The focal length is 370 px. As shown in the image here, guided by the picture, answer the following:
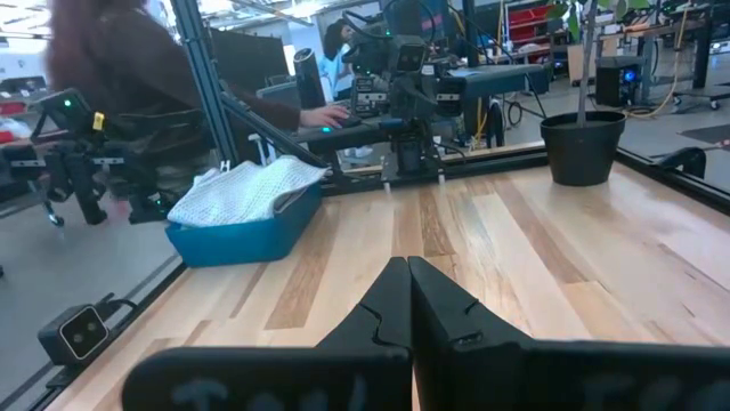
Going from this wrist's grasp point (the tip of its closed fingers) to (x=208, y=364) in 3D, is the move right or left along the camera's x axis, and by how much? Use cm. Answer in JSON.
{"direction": "left", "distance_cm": 2.6}

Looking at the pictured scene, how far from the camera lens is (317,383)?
3.6 centimetres

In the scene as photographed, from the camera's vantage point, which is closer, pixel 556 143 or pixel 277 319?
pixel 277 319

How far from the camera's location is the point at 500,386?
4.5cm

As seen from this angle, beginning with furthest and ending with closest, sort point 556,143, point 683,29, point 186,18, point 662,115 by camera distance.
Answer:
point 683,29 → point 662,115 → point 186,18 → point 556,143

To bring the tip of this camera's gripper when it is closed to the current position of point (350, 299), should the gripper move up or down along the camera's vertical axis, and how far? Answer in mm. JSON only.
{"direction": "down", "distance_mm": 85}

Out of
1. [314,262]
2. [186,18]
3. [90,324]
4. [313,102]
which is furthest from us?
[313,102]

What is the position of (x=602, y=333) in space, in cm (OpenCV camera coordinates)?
(19.8, 10.5, 30.5)

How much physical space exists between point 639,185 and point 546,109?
4.67m

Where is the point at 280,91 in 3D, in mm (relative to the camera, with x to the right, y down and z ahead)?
(-608, -821, 2623)

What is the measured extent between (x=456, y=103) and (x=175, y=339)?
0.51 m

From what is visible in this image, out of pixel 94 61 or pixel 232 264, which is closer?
pixel 232 264

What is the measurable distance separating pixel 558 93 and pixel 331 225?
18.097ft

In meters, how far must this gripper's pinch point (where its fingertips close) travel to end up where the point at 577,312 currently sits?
0.30

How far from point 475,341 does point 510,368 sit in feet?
0.06

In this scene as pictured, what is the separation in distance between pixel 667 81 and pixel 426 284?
6.00 metres

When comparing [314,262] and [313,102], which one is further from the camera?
[313,102]

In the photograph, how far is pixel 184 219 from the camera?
1.783 feet

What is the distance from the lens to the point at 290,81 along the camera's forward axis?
2646 millimetres

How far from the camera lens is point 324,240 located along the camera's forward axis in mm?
575

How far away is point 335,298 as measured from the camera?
1.391ft

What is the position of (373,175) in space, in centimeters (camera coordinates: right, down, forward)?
(1.6, -6.8, 77.9)

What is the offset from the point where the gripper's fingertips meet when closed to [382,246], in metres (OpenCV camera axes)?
(0.013, 0.035, 0.414)

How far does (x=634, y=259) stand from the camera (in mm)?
388

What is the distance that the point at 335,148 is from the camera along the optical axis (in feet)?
2.45

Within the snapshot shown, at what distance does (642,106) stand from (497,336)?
5.46 m

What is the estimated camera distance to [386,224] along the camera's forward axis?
23.14 inches
